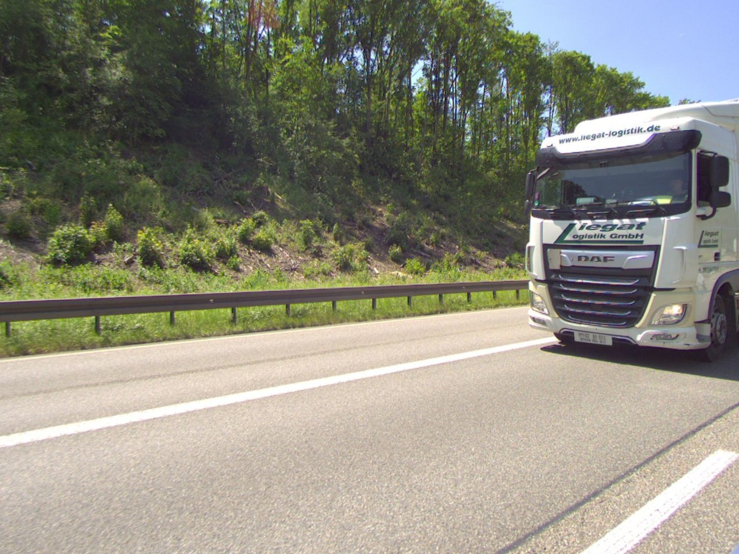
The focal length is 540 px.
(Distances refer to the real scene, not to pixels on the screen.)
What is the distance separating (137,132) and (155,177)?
583cm

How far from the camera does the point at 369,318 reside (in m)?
12.6

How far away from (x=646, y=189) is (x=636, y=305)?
107 inches

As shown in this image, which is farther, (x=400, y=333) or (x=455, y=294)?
(x=455, y=294)

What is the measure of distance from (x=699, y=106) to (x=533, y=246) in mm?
3060

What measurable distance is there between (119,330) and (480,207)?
4396cm

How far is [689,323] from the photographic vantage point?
7423 mm

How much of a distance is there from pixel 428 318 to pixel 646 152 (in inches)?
249

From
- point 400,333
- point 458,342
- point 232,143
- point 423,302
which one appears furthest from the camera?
point 232,143

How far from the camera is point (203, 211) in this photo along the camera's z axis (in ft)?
85.5

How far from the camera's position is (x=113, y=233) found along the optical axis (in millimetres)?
20515

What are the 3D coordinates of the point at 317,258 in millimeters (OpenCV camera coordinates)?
(-2534, -893, 25964)

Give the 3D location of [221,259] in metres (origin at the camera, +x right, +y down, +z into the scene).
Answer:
(-6.12, -0.71, 22.00)

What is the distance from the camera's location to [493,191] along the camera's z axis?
55.7 m

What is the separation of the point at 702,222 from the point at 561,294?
2147 millimetres

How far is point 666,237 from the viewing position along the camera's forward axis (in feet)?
24.4

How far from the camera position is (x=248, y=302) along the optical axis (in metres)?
10.8

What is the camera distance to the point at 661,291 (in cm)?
755

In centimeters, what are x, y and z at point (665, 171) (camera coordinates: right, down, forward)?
(495, -171, 920)

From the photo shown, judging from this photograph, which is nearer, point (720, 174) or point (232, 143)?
point (720, 174)

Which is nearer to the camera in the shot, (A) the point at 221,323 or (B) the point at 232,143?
(A) the point at 221,323

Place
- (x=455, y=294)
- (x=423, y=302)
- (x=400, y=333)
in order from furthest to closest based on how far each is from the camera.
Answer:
1. (x=455, y=294)
2. (x=423, y=302)
3. (x=400, y=333)

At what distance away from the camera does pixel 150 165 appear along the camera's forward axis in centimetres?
3061
